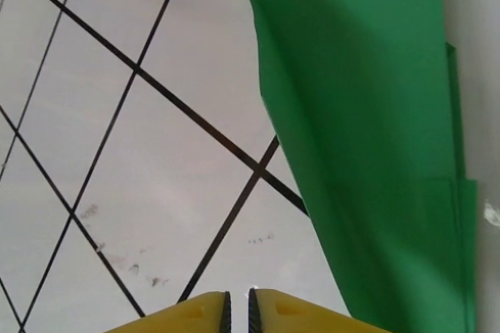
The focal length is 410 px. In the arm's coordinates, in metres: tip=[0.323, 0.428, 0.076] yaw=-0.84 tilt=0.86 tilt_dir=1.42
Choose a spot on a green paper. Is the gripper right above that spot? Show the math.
Green paper: at (358, 76)
Going straight down, the gripper lands at: (344, 281)
Offset right in the picture ≈ 0.010 m
Offset up in the picture ≈ 0.071 m
Picture right, in the arm's axes = (cos(yaw), sin(yaw)) = (cos(-0.84), sin(-0.84)) = (0.667, -0.745)
Picture up, in the arm's axes = (-sin(yaw), cos(yaw)) = (0.745, 0.667)
Move = offset right · picture right + offset up · picture up = 0.010 · (0.667, -0.745) + 0.071 · (0.745, 0.667) = (0.060, 0.040) m
Goal = tip + move = (0.323, 0.428) + (0.060, 0.040) = (0.383, 0.468) m
Distance to move = √(0.060² + 0.040²) = 0.072 m
Lined up (within 0.02 m)? 0.072 ≥ 0.02, so no
